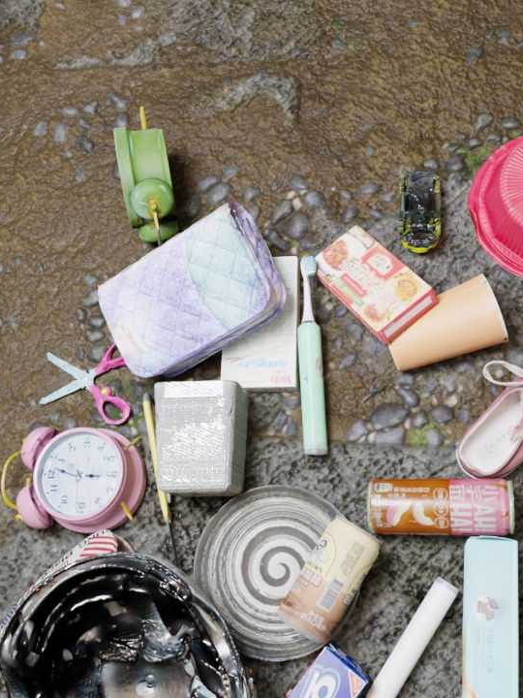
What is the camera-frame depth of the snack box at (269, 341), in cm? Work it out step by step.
Edge pixels: (274, 256), (270, 390)
True size parallel to the image plane ≈ 15.2 cm
Size in pixels = sqrt((274 - 270)^2 + (390 - 256)^2) = 134 px
Focal length ≈ 890 px
Distance from the camera = focal length * true size / size in pixels = 890 * 15.2 / 134 = 101.0 cm
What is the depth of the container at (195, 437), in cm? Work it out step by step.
Edge pixels: (203, 380), (202, 496)
True size parallel to the image plane ≈ 12.4 cm
Size in pixels = sqrt((203 - 202)^2 + (496 - 380)^2) = 116 px
Distance from the camera = focal length * true size / size in pixels = 890 * 12.4 / 116 = 95.1 cm
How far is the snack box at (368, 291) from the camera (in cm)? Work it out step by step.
Edge pixels: (333, 241), (414, 321)
True size parallel to the image plane ≈ 12.4 cm
Size in pixels = sqrt((414 - 333)^2 + (321 - 241)^2) = 114 px
Distance from the camera = focal length * true size / size in pixels = 890 * 12.4 / 114 = 96.8 cm
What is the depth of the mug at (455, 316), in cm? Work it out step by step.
Edge pixels: (387, 347), (501, 310)
True size parallel to the image plane ≈ 12.9 cm
Size in pixels = sqrt((501 - 387)^2 + (347 - 310)^2) = 120 px
Distance from the camera = focal length * true size / size in pixels = 890 * 12.9 / 120 = 95.7 cm
